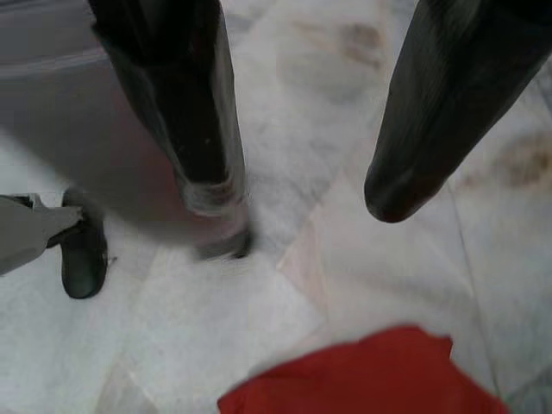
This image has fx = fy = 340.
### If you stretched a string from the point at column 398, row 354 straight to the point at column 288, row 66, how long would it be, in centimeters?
around 56.4 centimeters

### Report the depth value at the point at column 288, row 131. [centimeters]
around 65.1 centimeters

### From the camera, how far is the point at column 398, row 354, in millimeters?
around 521 millimeters

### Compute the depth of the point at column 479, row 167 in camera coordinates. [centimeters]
around 66.1 centimeters

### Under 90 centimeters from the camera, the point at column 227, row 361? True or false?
true

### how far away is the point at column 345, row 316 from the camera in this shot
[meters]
around 0.575 meters

